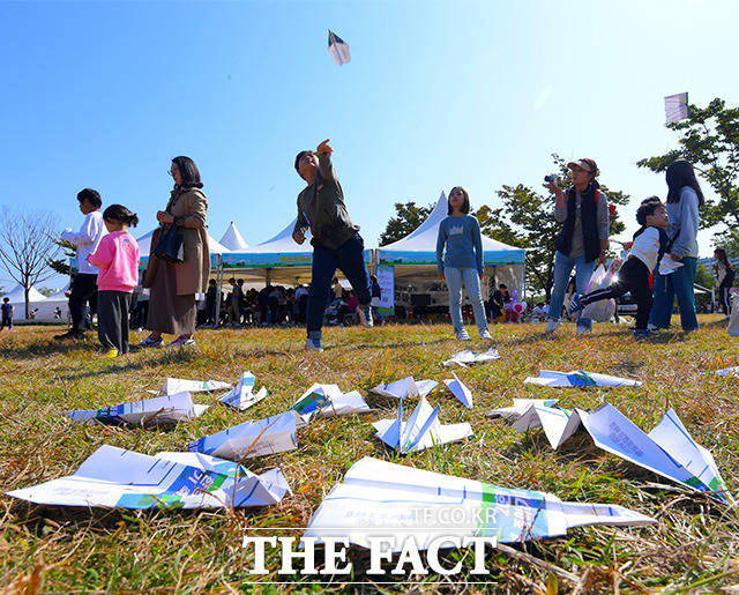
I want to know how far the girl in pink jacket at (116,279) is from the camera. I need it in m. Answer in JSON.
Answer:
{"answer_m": 4.01}
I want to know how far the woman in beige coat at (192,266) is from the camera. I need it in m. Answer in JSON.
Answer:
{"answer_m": 4.28}
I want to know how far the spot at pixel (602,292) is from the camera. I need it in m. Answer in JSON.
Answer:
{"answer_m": 4.62}
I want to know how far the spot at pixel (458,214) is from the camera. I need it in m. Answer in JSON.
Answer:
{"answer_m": 5.04}
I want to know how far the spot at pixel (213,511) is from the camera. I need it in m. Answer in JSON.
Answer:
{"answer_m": 1.44}
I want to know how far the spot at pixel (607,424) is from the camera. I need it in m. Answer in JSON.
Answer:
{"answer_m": 1.69}
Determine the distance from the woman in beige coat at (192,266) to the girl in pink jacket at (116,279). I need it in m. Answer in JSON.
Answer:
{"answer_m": 0.59}
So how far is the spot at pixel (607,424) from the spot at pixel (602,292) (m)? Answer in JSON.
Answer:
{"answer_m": 3.25}
